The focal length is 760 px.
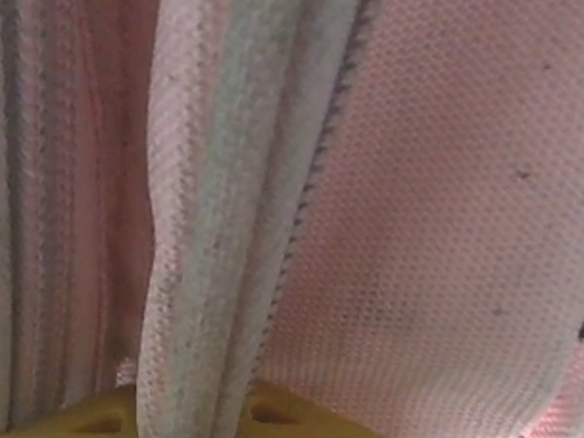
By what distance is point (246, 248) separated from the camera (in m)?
0.064

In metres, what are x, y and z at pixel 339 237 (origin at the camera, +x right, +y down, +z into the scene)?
(0.005, 0.002, 0.085)

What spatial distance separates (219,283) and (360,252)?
25 mm

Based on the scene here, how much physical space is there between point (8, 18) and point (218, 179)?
0.023 metres

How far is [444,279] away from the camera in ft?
0.279

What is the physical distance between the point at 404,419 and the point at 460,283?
0.066 feet

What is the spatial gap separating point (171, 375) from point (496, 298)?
0.121 ft

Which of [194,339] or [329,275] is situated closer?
[194,339]

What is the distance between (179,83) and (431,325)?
44mm

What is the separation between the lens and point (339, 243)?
0.085 meters

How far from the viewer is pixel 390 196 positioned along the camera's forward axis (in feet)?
0.270

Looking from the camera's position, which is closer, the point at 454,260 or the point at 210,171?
the point at 210,171

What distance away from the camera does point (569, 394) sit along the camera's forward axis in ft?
0.306

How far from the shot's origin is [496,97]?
0.251ft

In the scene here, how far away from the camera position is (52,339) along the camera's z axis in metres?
0.080

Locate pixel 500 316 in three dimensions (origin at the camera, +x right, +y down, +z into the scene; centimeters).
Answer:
(2.2, 1.0, 8.6)

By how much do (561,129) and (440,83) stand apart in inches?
0.48

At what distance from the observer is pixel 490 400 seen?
0.305 feet

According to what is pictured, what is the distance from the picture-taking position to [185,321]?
6.6cm

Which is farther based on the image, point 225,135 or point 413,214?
point 413,214

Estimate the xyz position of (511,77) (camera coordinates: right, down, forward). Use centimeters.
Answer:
(2.1, -1.4, 7.5)
